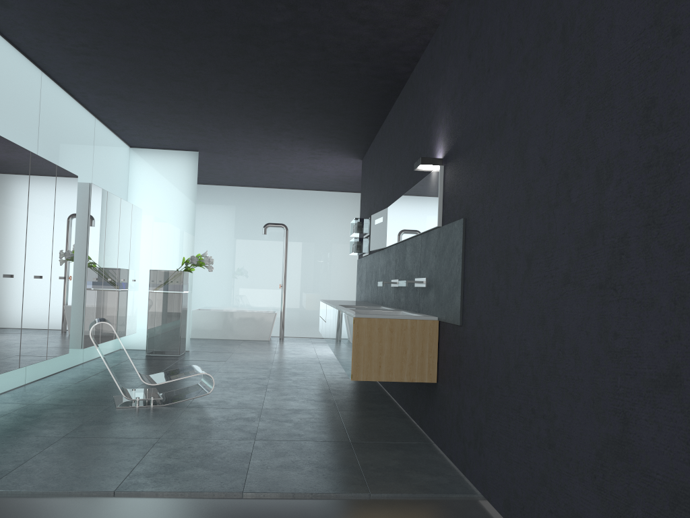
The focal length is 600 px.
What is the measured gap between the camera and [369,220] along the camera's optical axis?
32.6 ft

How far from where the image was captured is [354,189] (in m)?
15.1

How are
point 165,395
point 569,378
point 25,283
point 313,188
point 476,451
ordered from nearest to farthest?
1. point 569,378
2. point 476,451
3. point 25,283
4. point 165,395
5. point 313,188

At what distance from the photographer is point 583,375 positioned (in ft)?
8.53

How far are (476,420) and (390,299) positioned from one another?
11.7ft

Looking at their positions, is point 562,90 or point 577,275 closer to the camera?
point 577,275

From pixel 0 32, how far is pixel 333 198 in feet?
32.2

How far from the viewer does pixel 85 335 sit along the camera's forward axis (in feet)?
26.2

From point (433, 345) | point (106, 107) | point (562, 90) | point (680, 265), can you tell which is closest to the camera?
point (680, 265)

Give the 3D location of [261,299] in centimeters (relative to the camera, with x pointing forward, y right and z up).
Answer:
(1515, -213, -69)

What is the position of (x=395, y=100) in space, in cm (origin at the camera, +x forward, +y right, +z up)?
(783, 67, 225)

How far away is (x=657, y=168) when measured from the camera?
6.98ft

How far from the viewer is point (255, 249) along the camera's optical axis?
597 inches

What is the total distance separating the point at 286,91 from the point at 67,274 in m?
3.54

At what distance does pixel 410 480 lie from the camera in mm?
4109

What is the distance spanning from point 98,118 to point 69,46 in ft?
9.74

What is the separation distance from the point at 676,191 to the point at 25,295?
6032 mm

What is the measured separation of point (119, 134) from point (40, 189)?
4.22 meters

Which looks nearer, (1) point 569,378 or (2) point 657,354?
(2) point 657,354

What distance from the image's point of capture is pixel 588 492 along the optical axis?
251cm

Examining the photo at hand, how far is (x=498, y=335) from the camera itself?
145 inches

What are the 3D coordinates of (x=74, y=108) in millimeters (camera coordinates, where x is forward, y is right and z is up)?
(8328, -3771, 2281)

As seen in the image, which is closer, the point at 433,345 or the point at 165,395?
the point at 433,345
